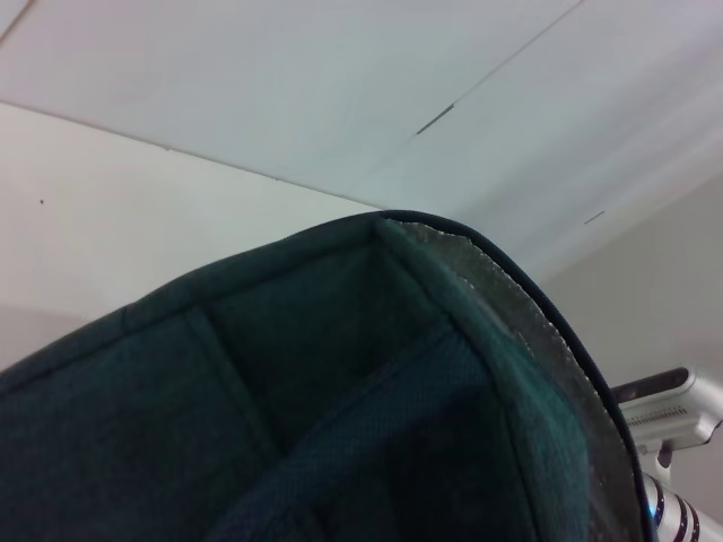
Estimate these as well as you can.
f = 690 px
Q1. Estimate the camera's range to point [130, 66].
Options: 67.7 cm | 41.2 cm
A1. 41.2 cm

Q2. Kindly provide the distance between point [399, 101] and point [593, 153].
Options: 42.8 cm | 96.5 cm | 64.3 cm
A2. 42.8 cm

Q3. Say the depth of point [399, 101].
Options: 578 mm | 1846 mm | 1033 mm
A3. 578 mm

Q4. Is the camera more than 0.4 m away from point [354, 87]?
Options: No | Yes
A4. Yes

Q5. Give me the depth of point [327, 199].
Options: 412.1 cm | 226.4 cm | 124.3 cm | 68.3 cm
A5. 68.3 cm

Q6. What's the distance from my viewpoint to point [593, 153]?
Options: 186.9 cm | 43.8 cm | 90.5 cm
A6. 90.5 cm

